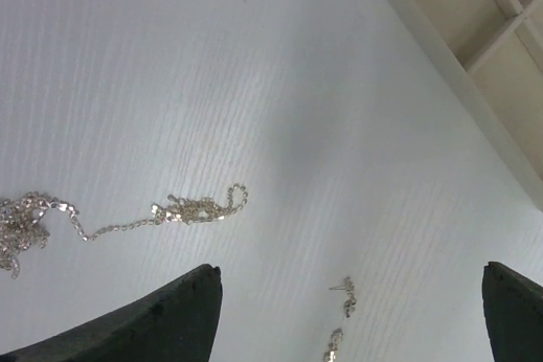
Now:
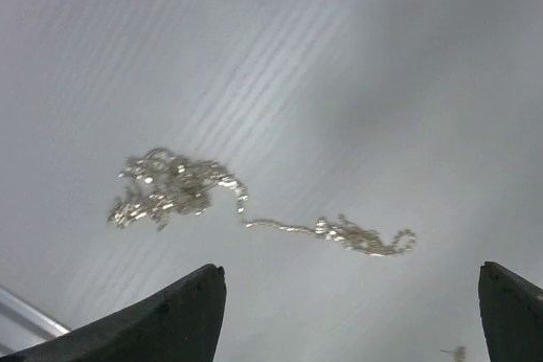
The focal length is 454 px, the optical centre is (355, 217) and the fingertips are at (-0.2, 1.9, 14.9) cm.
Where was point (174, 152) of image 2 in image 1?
out of view
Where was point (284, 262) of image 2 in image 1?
[140, 260]
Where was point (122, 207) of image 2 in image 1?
out of view
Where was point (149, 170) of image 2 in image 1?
out of view
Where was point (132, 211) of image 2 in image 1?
out of view
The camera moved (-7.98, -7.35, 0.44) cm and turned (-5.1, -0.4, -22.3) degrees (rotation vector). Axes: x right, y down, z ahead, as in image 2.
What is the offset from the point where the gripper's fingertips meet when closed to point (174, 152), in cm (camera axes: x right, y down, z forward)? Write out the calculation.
In image 1: out of view, so can't triangulate
Depth ≈ 24.1 cm
Right of the camera = (x − centre x) × depth ÷ focal length = (174 − 355) × 24.1 ÷ 454 = -9.6 cm
Down from the camera = (y − centre y) × depth ÷ focal length = (152 − 217) × 24.1 ÷ 454 = -3.5 cm
Offset = (right, down, depth) − fingertips = (-9.6, -3.5, 24.1) − (-0.2, 1.9, 14.9) = (-9.4, -5.4, 9.2) cm
Between the fingers? no
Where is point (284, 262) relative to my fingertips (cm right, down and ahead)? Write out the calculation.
In image 1: (140, 260)
Lens distortion: small
Without the rotation = (140, 260) rotated by (5.1, 0.4, 22.3) degrees = (151, 136)
Disparity in x = 151 − 284 = -133 px
Pixels from centre = 151 − 355 = -204 px
Depth = (focal length × move right − pixels from centre × move ahead) ÷ disparity = (454 × (-7.98) − (-204) × 0.44) ÷ (-133) = (-3622.92 − (-89.76)) ÷ (-133) = -3533.16 ÷ (-133) = 26.6 cm
Right of the camera = (x − centre x) × depth ÷ focal length = (284 − 355) × 26.6 ÷ 454 = -4.2 cm
Down from the camera = (y − centre y) × depth ÷ focal length = (262 − 217) × 26.6 ÷ 454 = 2.6 cm
Offset = (right, down, depth) − fingertips = (-4.2, 2.6, 26.6) − (-0.2, 1.9, 14.9) = (-4.0, 0.7, 11.7) cm
Between the fingers? no
